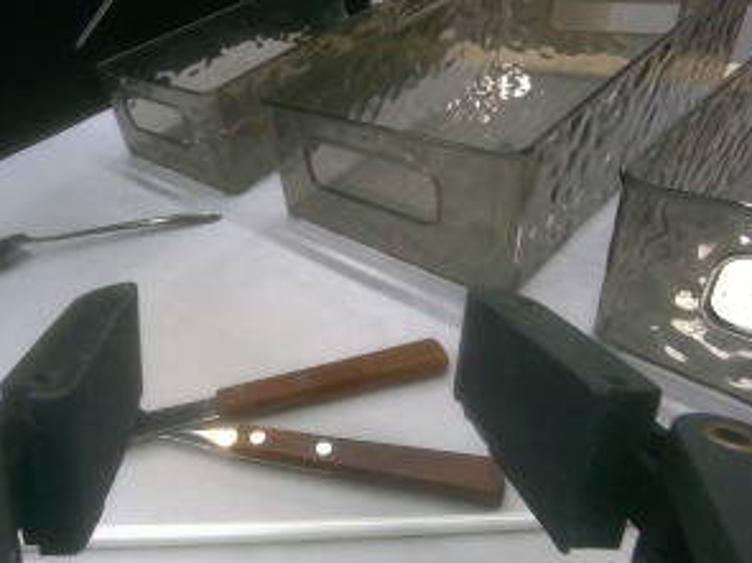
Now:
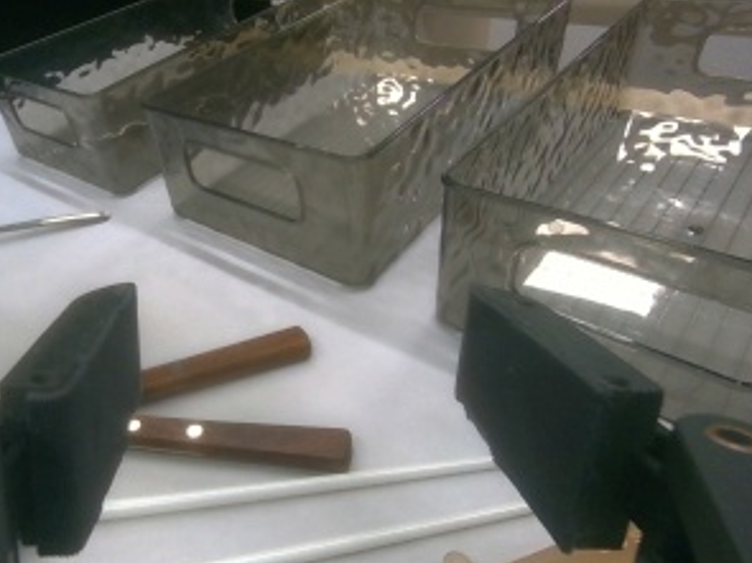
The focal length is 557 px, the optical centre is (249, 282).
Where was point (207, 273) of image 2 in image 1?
[326, 278]
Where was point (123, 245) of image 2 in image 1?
[235, 247]
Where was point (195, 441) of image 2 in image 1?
[324, 460]
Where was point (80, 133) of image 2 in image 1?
[193, 131]
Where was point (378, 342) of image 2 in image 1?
hidden
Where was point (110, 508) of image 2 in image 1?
[234, 532]
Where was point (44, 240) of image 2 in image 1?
[156, 240]
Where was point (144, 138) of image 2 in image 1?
[258, 136]
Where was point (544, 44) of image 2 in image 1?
[722, 23]
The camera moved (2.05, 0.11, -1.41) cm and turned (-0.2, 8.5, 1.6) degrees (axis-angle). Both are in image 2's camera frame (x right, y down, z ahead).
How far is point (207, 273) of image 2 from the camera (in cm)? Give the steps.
In image 1: (326, 278)
Lens distortion: small
Without the rotation = (326, 278) rotated by (0.2, -8.5, -1.6) degrees = (243, 275)
Shift in x = 243 − 207 = 36 px
Pixels from centre = 243 − 249 = -6 px
Depth = (focal length × move right − pixels from centre × move ahead) ÷ shift = (557 × 2.05 − (-6) × (-1.41)) ÷ 36 = (1141.85 − 8.46) ÷ 36 = 1133.39 ÷ 36 = 31.5 cm
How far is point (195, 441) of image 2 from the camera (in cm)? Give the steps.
In image 1: (324, 460)
Lens distortion: small
Without the rotation = (324, 460) rotated by (0.2, -8.5, -1.6) degrees = (246, 455)
Shift in x = 246 − 195 = 51 px
Pixels from centre = 246 − 249 = -3 px
Depth = (focal length × move right − pixels from centre × move ahead) ÷ shift = (557 × 2.05 − (-3) × (-1.41)) ÷ 51 = (1141.85 − 4.23) ÷ 51 = 1137.62 ÷ 51 = 22.3 cm
